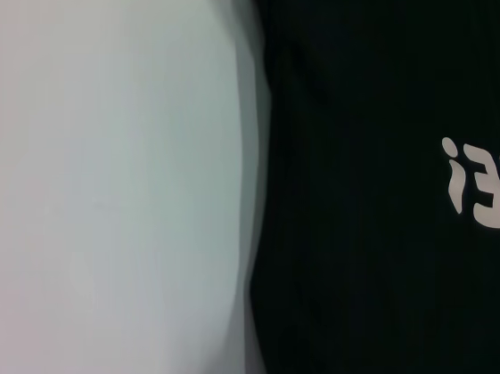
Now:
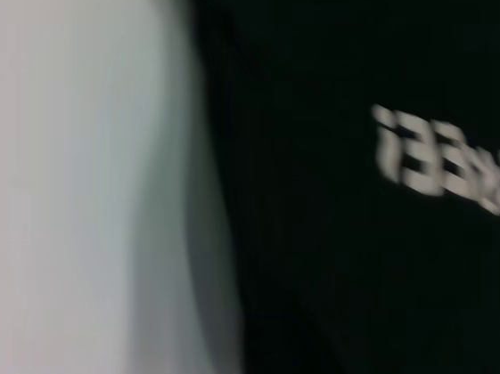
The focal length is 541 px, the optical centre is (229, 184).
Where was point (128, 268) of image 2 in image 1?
[212, 307]
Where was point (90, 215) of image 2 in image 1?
[179, 251]
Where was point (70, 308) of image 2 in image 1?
[157, 343]
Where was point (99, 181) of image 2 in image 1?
[189, 219]
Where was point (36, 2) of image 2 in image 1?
[143, 46]
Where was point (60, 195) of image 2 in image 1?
[153, 230]
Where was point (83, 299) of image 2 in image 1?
[169, 335]
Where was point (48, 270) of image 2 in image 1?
[139, 303]
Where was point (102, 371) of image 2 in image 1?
out of view
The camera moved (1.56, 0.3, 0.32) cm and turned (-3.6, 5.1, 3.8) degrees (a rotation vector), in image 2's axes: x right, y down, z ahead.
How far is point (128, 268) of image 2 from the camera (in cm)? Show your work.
Same point in image 1: (212, 307)
Lens distortion: small
Without the rotation = (212, 307) rotated by (3.6, -5.1, -3.8) degrees = (171, 275)
Parallax in x = 171 - 128 = 43 px
Pixels from centre = 171 - 229 = -58 px
Depth = (focal length * move right - pixels from centre * move ahead) / parallax = (541 * 1.56 - (-58) * 0.32) / 43 = (843.96 - (-18.56)) / 43 = 862.52 / 43 = 20.1 cm
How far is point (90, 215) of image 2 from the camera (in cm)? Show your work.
Same point in image 1: (179, 251)
Lens distortion: small
Without the rotation = (179, 251) rotated by (3.6, -5.1, -3.8) degrees = (134, 222)
Parallax in x = 134 - 90 = 44 px
Pixels from centre = 134 - 229 = -95 px
Depth = (focal length * move right - pixels from centre * move ahead) / parallax = (541 * 1.56 - (-95) * 0.32) / 44 = (843.96 - (-30.4)) / 44 = 874.36 / 44 = 19.9 cm
